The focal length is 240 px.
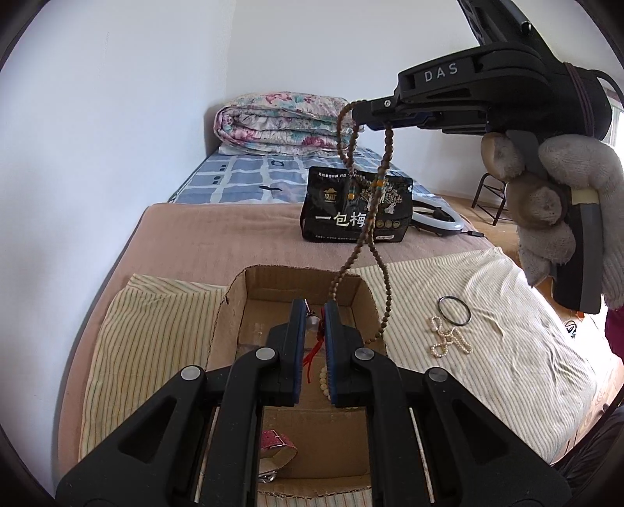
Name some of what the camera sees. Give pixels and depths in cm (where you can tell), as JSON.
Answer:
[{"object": "brown blanket", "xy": [215, 234], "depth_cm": 47.4}, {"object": "pearl string", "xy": [449, 339]}, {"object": "black snack bag", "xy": [357, 209], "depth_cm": 48.4}, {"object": "ring light", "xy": [437, 218]}, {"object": "red-corded pendant", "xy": [316, 348]}, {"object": "black ring bangle", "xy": [453, 310]}]

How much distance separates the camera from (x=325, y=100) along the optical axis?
1.02 metres

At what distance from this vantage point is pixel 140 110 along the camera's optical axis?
0.38m

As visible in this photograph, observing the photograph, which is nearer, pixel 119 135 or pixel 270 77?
pixel 119 135

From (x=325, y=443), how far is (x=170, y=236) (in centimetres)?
46.0

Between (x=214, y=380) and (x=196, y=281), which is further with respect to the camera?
(x=196, y=281)

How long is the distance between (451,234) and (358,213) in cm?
30.8

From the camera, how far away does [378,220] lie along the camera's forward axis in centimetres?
49.6

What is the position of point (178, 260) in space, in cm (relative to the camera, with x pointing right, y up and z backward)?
(-24.3, -2.6, -38.9)

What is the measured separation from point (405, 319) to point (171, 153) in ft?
2.54

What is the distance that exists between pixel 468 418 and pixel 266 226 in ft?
1.69

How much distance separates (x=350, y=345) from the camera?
0.09 metres

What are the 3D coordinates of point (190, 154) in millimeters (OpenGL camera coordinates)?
(-483, 365, -814)

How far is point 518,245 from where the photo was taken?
1.37 meters

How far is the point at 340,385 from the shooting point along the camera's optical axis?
66mm

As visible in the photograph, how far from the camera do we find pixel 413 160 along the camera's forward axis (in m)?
1.77

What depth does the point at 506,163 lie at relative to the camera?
4.04 inches

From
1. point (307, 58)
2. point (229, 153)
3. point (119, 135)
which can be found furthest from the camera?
point (307, 58)
